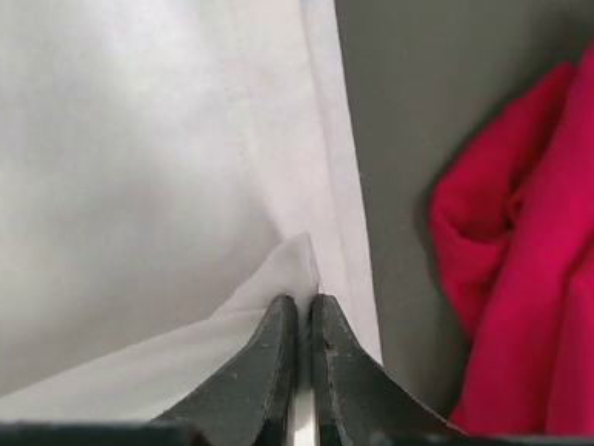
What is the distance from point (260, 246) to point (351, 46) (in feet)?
0.21

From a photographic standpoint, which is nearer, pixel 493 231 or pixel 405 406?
pixel 405 406

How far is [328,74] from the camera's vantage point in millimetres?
178

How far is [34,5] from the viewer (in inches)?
6.28

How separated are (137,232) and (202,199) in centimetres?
2.1

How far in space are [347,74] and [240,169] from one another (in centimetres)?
4.3

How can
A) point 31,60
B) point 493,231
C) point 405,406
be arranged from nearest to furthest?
1. point 405,406
2. point 31,60
3. point 493,231

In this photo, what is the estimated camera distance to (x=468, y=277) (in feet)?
0.60

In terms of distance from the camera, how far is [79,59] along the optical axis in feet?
0.54

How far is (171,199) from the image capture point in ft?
0.57

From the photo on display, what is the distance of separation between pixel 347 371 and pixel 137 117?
0.342 ft

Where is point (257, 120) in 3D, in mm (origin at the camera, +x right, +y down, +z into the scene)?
(-11, -30, 175)

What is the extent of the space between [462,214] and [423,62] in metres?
0.05

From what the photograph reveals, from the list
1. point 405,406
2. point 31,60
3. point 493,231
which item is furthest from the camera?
point 493,231

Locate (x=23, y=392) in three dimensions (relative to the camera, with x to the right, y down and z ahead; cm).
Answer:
(-7.8, 4.9, 17.4)

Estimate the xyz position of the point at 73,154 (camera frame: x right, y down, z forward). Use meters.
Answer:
(-0.061, -0.019, 0.167)

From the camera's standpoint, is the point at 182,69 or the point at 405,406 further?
the point at 182,69

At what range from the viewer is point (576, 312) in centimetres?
16.5

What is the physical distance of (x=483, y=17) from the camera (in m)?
0.18

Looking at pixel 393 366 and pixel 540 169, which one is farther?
pixel 393 366

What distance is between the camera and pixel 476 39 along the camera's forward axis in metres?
0.19

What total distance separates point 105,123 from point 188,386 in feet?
0.26

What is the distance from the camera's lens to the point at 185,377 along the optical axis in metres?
0.17
